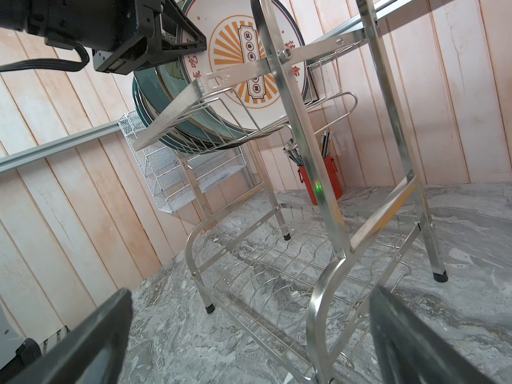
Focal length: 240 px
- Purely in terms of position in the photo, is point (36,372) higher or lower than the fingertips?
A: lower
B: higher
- A: lower
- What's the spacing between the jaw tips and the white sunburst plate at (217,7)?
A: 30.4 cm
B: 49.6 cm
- A: 30.4 cm
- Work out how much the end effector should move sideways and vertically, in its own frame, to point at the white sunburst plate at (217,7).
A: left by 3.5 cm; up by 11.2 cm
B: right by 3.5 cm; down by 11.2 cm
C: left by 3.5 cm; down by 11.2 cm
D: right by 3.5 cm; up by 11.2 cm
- A: left by 3.5 cm; up by 11.2 cm
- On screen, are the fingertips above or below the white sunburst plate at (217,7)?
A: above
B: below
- B: below
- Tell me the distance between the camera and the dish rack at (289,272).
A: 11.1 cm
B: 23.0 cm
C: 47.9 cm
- C: 47.9 cm
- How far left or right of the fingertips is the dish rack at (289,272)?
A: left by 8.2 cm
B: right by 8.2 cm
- B: right by 8.2 cm
